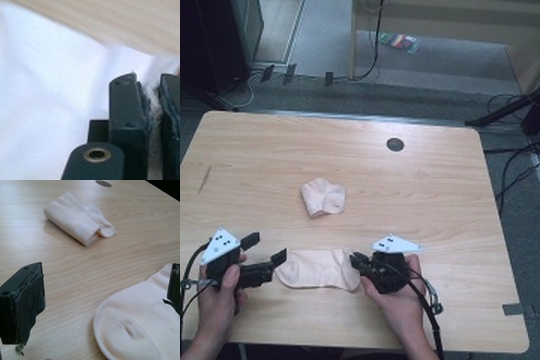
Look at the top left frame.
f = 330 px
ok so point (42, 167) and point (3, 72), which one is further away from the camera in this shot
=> Point (3, 72) is more distant.
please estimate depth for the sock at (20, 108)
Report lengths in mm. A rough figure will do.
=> Depth: 166 mm.
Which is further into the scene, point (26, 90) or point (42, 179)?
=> Point (26, 90) is the more distant one.
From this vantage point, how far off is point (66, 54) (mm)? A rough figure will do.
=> It's roughly 175 mm from the lens.
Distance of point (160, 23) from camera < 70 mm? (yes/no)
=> no
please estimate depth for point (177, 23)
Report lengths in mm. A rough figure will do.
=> Estimated at 161 mm.
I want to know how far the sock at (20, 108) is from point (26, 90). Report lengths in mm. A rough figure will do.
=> 11 mm
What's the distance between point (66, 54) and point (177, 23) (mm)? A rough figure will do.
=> Around 58 mm, point to point.
